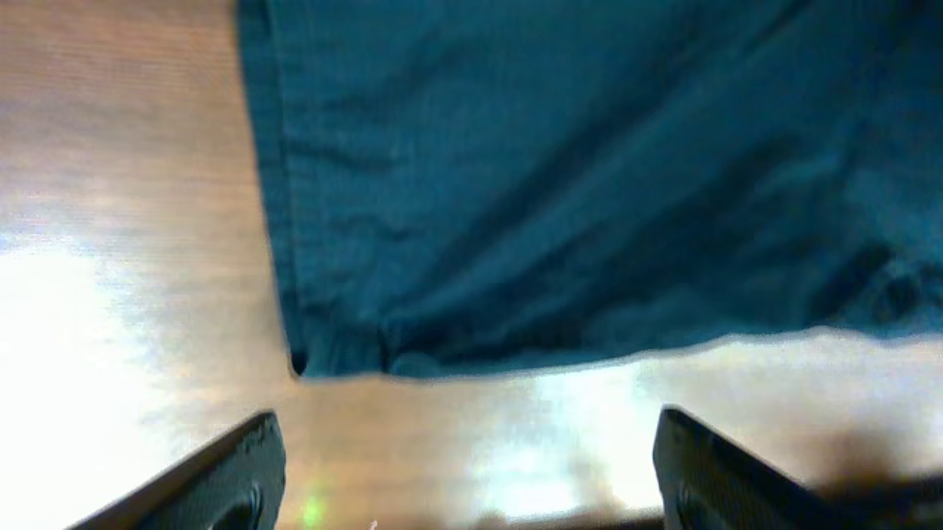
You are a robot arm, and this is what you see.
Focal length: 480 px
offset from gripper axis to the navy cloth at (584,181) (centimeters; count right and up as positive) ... (+5.0, +1.2)
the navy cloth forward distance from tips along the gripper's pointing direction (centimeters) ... 13.8
